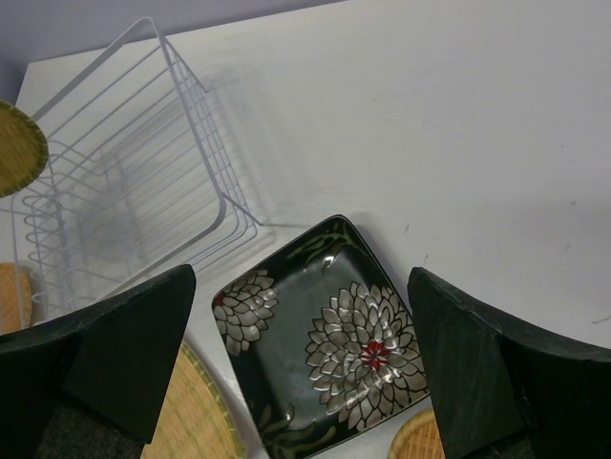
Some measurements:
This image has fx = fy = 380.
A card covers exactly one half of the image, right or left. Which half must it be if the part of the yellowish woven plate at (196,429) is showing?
Right
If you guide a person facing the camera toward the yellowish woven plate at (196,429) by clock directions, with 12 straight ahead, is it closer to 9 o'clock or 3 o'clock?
3 o'clock
